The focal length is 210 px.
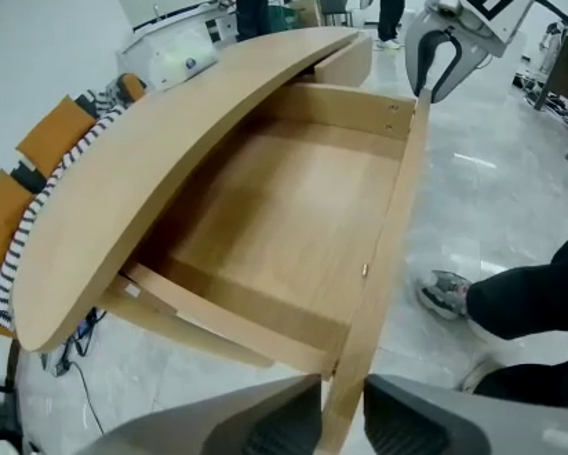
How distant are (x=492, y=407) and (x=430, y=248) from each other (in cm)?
58.1

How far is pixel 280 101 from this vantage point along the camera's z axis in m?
0.333

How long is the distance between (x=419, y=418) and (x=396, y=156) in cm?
29.4

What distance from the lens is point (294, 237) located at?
0.706 feet

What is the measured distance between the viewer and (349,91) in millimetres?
274

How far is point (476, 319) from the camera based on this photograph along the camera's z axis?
0.290 meters

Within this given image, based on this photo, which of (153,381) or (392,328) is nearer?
(392,328)

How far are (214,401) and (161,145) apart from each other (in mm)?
223

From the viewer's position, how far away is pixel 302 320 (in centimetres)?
16.7

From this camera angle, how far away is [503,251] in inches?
16.20

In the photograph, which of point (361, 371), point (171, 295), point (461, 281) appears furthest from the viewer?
point (461, 281)

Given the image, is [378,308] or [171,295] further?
[171,295]

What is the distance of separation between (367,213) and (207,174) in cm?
23.3

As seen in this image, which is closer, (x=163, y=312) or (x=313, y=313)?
(x=313, y=313)

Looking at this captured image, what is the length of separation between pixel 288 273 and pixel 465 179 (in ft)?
2.671

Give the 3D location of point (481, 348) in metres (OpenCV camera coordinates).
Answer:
(0.472, 0.280, 0.301)

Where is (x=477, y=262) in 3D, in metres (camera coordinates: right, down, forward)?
(0.544, 0.078, 0.424)

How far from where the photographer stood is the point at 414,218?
22.29 inches

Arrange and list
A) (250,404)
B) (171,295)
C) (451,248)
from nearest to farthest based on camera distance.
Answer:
1. (250,404)
2. (171,295)
3. (451,248)

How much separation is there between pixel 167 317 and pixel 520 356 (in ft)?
2.505

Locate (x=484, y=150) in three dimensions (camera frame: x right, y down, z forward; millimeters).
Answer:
(873, -409, 673)

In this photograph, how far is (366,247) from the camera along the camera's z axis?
192 millimetres

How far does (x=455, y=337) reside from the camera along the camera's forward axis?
0.342 meters
